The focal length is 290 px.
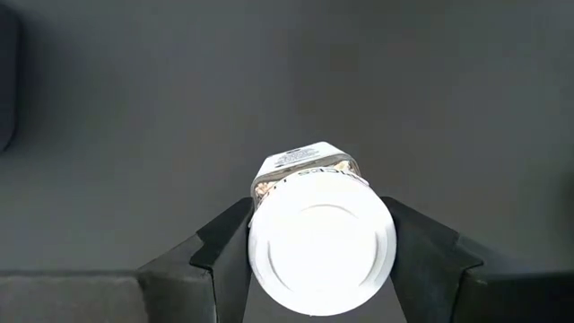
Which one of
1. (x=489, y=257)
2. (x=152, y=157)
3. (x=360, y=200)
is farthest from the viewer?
(x=152, y=157)

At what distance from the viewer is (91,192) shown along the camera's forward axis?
0.215 metres

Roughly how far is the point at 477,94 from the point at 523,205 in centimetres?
9.4

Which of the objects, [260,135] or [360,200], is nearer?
[360,200]

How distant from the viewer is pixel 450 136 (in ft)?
0.750

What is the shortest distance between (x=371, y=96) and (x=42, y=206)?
262 mm

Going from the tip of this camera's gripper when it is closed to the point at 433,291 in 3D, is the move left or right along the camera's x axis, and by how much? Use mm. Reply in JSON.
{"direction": "right", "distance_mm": 25}

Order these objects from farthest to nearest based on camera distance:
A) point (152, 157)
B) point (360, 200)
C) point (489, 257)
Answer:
point (152, 157) → point (360, 200) → point (489, 257)

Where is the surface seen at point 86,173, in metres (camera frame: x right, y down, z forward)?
(-0.152, 0.007, 0.216)

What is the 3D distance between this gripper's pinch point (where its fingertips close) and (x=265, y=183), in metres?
0.023

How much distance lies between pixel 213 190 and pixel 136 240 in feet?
0.219

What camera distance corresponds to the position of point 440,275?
67mm

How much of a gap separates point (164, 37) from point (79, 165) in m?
0.118

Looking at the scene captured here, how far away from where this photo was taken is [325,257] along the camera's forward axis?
0.284 feet

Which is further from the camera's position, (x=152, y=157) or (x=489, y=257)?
(x=152, y=157)

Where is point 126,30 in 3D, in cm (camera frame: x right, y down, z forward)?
(-12.8, -10.5, 22.6)

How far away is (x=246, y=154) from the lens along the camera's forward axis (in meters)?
0.221

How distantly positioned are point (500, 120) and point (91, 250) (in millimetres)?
330

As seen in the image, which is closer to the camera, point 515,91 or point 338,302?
point 338,302

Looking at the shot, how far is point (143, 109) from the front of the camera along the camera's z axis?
0.726 feet

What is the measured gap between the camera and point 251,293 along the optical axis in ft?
0.698

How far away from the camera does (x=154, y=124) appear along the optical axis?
0.221 meters

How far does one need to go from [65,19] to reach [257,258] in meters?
0.258

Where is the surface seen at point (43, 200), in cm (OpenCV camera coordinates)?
(-18.2, 2.7, 21.3)

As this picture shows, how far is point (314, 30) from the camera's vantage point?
23.2 cm

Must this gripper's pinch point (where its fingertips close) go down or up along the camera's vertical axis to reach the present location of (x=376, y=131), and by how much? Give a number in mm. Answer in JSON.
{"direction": "up", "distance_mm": 45}

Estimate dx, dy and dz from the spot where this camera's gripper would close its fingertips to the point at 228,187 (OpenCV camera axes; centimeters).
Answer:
(-5.6, -0.2, 10.9)
